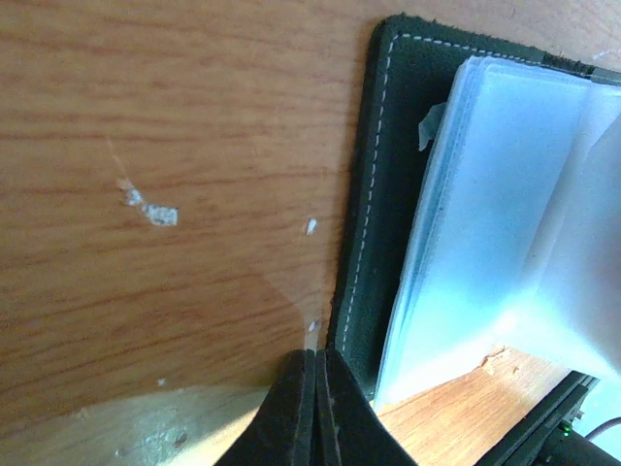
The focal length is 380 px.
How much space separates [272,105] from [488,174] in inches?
2.35

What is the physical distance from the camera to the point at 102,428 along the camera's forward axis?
67 millimetres

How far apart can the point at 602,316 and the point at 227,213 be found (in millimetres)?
133

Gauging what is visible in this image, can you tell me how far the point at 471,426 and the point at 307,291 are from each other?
19.2 cm

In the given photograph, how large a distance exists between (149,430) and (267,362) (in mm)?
27

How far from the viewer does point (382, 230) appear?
0.302 feet

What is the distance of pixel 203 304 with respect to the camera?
0.233ft

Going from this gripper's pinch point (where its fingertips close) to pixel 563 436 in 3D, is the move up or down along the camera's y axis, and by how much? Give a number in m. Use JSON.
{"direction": "down", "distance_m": 0.163}

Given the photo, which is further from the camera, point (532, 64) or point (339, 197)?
point (532, 64)

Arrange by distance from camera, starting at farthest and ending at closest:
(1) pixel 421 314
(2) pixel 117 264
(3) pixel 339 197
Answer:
1. (1) pixel 421 314
2. (3) pixel 339 197
3. (2) pixel 117 264

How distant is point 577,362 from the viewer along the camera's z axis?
13.6 centimetres

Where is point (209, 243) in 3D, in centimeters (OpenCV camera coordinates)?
(-1.7, 0.2, 6.7)

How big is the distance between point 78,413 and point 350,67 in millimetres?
78

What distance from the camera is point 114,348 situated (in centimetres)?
6.3

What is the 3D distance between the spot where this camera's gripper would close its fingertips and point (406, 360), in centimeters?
3.0

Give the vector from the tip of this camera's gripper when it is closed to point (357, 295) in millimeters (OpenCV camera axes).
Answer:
(11, -19, 1)

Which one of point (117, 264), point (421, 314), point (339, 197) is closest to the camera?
point (117, 264)

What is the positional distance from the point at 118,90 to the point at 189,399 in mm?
60

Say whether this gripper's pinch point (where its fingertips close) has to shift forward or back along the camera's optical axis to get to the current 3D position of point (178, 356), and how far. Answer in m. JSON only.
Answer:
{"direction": "back", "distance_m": 0.023}

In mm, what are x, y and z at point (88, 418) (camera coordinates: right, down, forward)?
(-38, 32, 65)

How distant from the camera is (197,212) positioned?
0.063 m

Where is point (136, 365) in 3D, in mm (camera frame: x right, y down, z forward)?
(-30, 23, 67)

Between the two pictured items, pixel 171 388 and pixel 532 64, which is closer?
pixel 171 388

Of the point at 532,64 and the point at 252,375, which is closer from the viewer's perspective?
the point at 252,375

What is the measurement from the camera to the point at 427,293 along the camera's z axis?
101 mm

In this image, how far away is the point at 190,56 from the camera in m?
0.054

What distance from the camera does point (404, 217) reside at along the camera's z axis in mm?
95
